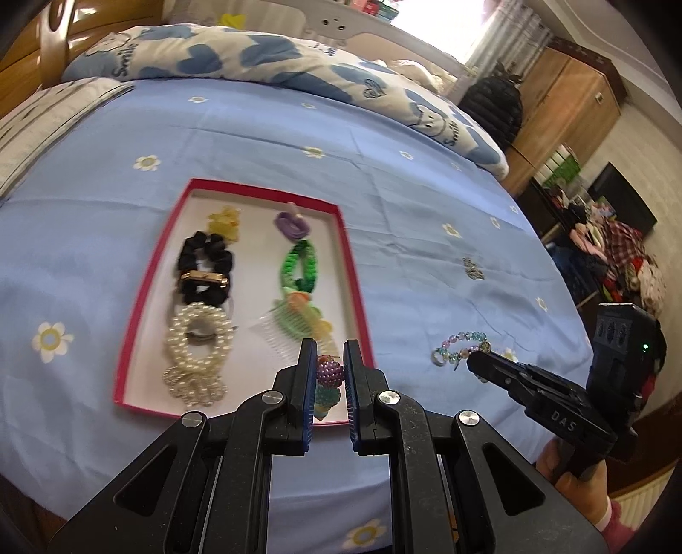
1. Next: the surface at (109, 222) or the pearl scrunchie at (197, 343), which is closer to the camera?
the pearl scrunchie at (197, 343)
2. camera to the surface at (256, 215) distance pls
0.330 meters
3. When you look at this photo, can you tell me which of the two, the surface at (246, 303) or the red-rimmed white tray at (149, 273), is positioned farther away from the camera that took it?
the surface at (246, 303)
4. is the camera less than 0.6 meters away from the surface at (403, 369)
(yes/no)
yes
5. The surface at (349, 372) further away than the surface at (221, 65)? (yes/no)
no
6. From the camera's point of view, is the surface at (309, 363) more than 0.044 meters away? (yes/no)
yes
